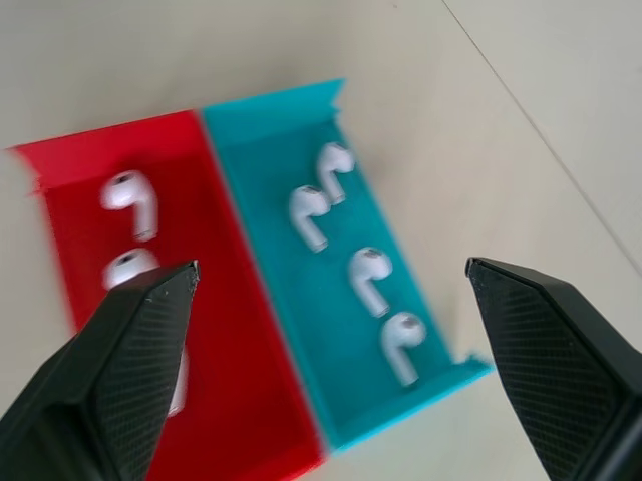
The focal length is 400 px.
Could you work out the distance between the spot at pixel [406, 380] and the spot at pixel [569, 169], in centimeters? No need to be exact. 22 centimeters
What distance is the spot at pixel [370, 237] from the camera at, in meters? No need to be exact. 0.24 meters
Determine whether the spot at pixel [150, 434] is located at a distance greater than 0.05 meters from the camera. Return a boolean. True
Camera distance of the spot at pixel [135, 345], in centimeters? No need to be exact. 7 centimeters
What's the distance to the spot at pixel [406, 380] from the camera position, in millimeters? 204 millimeters
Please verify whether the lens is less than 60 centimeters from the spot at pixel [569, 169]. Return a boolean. True
